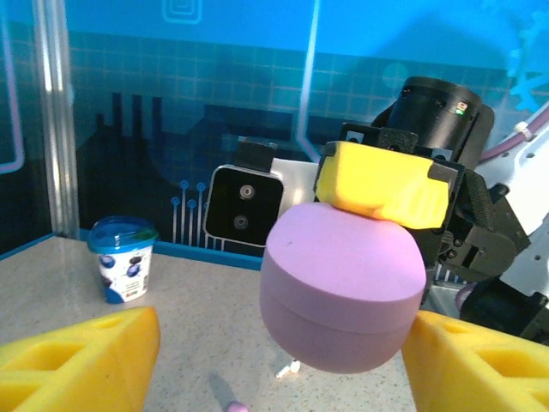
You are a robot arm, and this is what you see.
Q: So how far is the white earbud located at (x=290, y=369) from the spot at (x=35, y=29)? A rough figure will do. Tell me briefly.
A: The distance is about 29 inches.
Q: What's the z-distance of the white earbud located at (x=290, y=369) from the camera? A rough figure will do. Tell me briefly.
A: The depth is 16 inches.
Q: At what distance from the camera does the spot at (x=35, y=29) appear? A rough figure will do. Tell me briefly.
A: 24 inches, roughly.
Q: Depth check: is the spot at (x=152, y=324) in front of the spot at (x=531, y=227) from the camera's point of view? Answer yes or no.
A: yes
